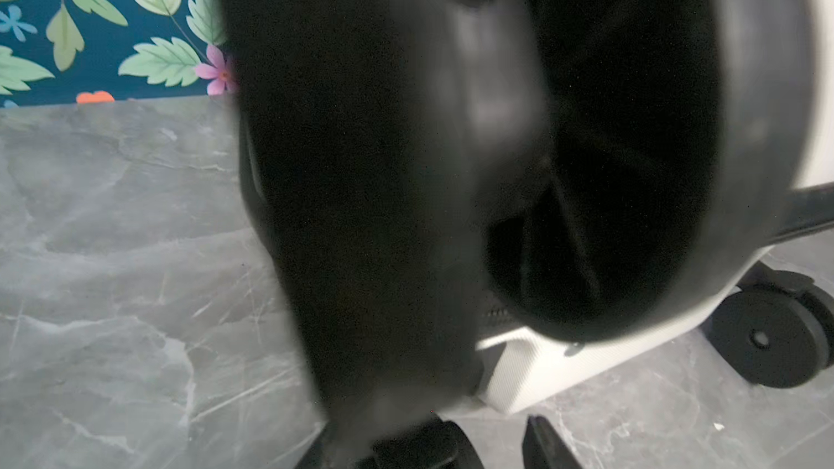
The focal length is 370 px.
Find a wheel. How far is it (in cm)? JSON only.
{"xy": [769, 337], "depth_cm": 22.5}
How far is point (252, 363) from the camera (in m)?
0.208
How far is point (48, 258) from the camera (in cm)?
23.8
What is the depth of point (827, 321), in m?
0.214
